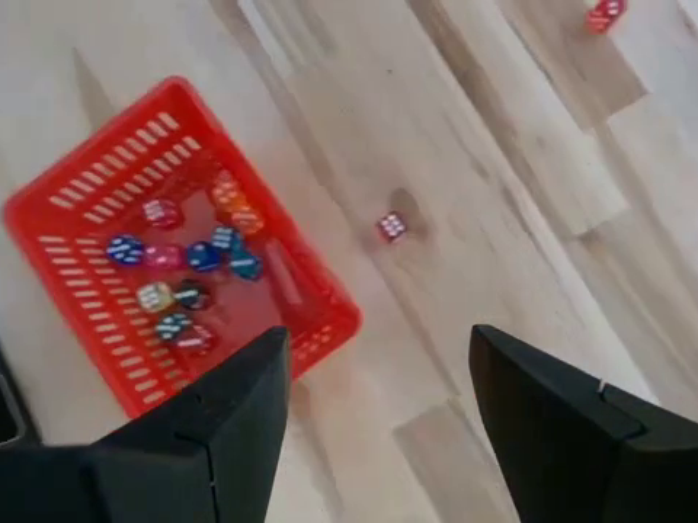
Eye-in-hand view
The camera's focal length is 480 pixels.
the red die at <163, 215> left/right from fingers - Left: 11.2 centimetres
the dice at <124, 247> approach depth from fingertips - 15.6 centimetres
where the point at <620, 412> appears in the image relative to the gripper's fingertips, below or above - Below
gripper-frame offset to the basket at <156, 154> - Left: 11.4 centimetres, then up: 1.9 centimetres, then forward: 16.9 centimetres
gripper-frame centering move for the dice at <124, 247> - Left: 13.4 centimetres, then down: 3.1 centimetres
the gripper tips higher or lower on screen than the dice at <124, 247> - Lower
